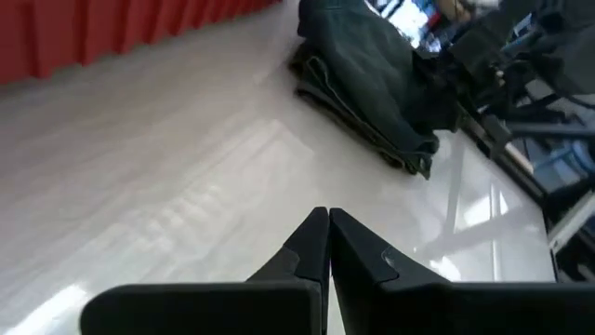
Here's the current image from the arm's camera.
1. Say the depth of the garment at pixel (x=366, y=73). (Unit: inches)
15 inches.
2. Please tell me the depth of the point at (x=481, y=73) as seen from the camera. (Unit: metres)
0.36 metres.
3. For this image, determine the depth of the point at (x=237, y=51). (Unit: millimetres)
372 millimetres.
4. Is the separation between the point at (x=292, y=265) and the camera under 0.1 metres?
Yes.
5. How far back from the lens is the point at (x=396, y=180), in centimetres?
41 centimetres.
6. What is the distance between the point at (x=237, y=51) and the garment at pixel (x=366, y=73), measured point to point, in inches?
7 inches.
